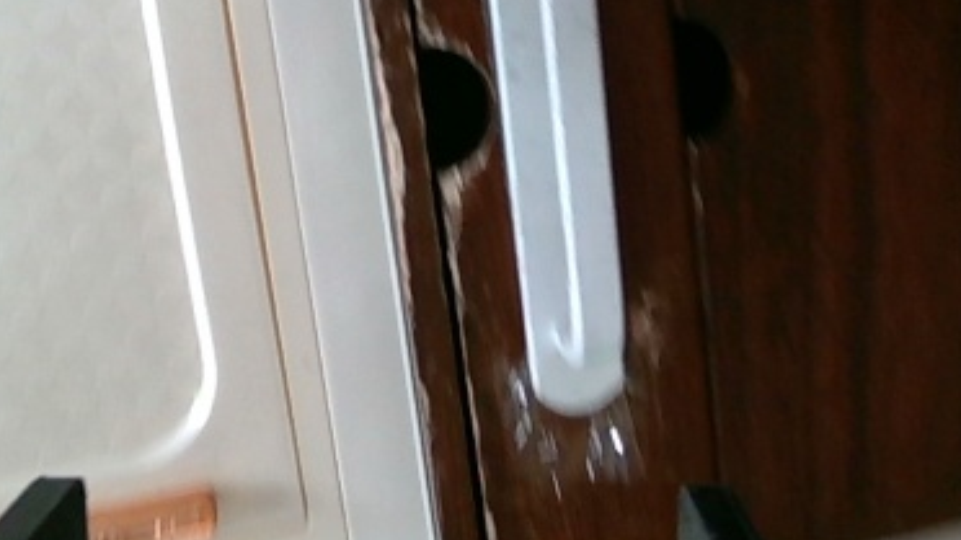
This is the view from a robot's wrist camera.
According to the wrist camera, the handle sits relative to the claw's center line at 1.6 inches up.
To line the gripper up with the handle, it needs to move 1.6 inches to the right.
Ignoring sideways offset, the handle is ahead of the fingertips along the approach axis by 5.6 inches.
